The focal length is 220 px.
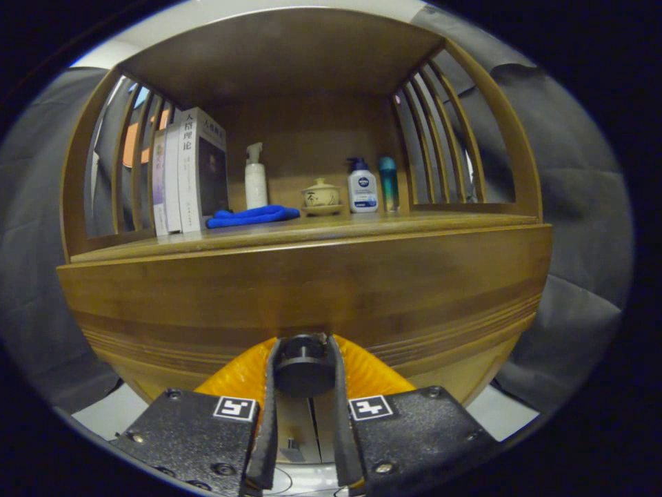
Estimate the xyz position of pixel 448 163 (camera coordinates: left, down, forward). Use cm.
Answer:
(-21.5, -17.2, 32.9)

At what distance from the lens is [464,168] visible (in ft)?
0.945

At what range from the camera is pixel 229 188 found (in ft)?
1.457

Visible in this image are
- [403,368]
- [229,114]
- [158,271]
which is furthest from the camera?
[229,114]

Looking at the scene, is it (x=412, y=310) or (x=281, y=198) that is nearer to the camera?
(x=412, y=310)

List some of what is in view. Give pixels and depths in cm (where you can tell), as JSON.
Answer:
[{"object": "small lidded ceramic cup", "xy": [321, 195], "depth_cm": 40.9}, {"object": "white pump bottle", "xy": [255, 179], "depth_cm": 41.0}, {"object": "folded blue cloth", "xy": [252, 216], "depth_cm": 34.1}, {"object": "dark round knob", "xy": [303, 362]}, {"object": "teal bottle", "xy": [388, 181], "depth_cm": 46.3}, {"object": "lotion bottle", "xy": [362, 188], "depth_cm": 43.9}]

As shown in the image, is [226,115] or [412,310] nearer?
[412,310]

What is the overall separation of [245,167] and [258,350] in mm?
452

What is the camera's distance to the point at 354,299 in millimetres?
135

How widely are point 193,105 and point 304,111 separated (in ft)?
0.921

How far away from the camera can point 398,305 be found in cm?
13.8

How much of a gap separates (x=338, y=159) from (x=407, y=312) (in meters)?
0.421

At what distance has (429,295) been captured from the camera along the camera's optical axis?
139 millimetres

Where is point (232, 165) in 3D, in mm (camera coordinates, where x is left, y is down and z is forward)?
(218, -218, 433)

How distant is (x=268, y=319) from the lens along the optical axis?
0.433 feet

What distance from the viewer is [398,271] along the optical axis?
134 millimetres

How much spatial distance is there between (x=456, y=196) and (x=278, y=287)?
34.0 cm

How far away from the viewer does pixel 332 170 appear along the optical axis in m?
0.461
